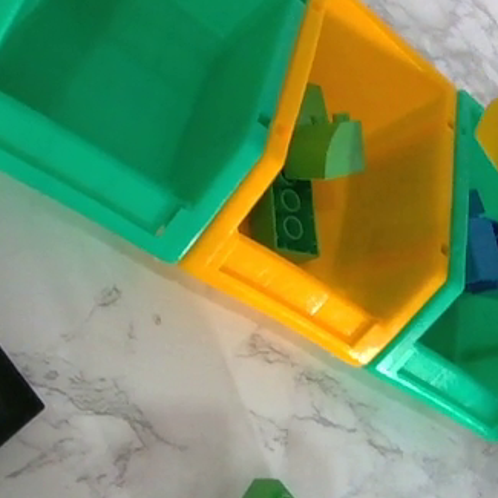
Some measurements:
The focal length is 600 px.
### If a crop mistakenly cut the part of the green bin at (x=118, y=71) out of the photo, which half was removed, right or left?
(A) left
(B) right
(A)

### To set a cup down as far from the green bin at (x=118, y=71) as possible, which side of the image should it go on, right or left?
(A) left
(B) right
(B)

